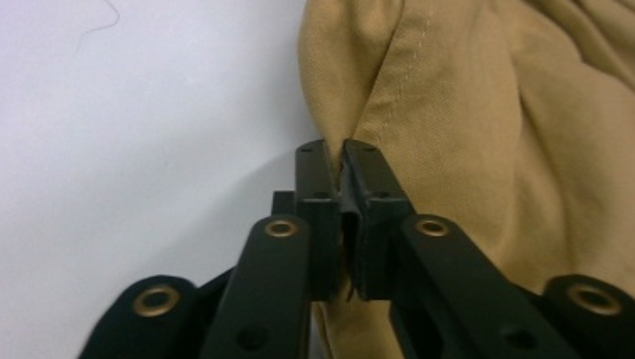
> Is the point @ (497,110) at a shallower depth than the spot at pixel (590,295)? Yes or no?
no
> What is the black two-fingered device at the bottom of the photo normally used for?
It is used for grasping and holding objects so they can be picked up or moved.
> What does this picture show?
A black two-fingered gripper is at the edge of a piece of tan fabric with a stitched seam, lying on a plain white surface.
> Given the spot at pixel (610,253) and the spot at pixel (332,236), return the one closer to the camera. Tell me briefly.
Should be the spot at pixel (332,236).
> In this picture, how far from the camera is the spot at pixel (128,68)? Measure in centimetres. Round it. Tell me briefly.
Estimated at 13 cm.
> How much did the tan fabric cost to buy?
The photo can't tell.
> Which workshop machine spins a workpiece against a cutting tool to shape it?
A lathe
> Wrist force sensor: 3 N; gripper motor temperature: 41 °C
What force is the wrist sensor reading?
3 N
